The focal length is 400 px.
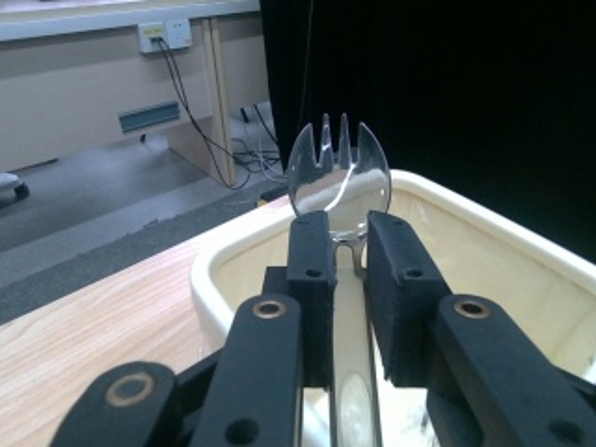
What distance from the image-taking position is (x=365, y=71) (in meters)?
1.290

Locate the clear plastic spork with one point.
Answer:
[339, 172]

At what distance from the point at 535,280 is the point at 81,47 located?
1.358 m

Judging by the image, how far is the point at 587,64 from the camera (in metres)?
0.733

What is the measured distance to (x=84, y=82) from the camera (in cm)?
123.3

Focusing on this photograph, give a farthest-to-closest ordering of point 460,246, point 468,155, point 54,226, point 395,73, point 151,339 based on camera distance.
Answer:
point 54,226
point 395,73
point 468,155
point 151,339
point 460,246

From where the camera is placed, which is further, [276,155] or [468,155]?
[276,155]

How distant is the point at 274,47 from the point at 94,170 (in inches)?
43.20

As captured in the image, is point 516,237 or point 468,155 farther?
point 468,155

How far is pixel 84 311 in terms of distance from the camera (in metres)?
0.366

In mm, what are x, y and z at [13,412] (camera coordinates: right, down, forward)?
(-202, 135, 288)

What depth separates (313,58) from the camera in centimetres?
131.8

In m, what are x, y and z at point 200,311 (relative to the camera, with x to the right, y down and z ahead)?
(-0.042, 0.038, 0.173)

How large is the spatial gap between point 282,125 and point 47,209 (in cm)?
100.8

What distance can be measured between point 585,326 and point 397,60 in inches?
43.32

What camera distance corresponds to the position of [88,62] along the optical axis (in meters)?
1.215

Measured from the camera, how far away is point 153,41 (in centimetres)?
129.7

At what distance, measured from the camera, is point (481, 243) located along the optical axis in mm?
225
